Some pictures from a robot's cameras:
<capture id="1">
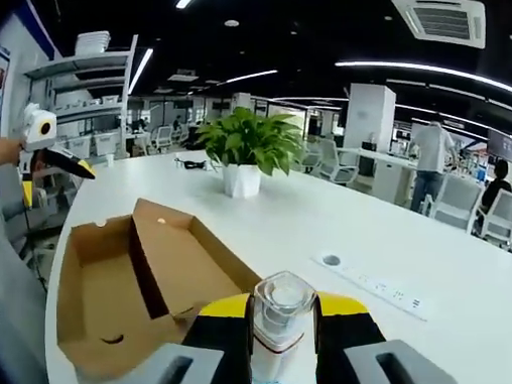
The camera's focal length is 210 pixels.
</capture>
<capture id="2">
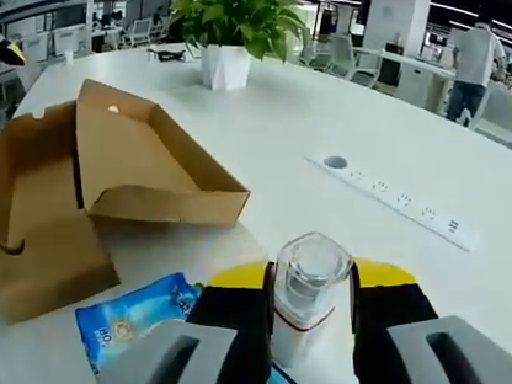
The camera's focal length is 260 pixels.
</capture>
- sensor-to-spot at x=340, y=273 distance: 4 inches
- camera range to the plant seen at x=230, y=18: 21 inches
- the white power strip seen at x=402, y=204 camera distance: 13 inches
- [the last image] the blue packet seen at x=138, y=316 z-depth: 6 inches
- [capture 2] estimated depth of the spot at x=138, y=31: 173 inches
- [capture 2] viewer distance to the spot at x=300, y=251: 4 inches
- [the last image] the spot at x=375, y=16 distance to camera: 164 inches
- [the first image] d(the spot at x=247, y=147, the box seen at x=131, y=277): 20 inches
